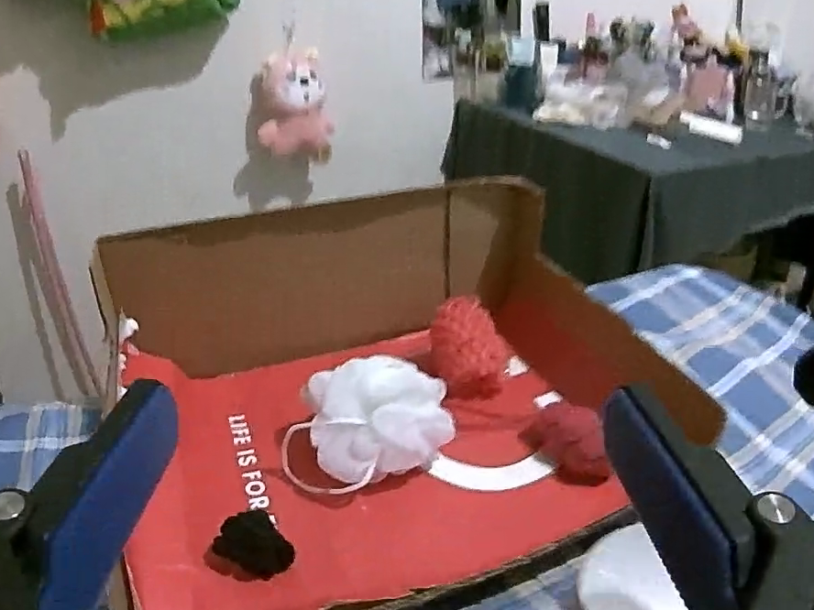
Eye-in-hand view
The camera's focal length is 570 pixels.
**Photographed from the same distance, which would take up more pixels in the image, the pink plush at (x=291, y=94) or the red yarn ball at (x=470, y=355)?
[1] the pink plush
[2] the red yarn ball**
1

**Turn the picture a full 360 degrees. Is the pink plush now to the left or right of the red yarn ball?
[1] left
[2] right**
1

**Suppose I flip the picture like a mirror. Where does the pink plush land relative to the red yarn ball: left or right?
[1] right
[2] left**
1

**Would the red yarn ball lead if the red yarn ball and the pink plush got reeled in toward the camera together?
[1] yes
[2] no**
1

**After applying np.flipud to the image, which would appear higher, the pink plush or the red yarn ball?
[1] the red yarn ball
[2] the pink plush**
1

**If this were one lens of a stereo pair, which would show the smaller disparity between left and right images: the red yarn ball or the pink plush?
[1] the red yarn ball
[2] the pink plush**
2

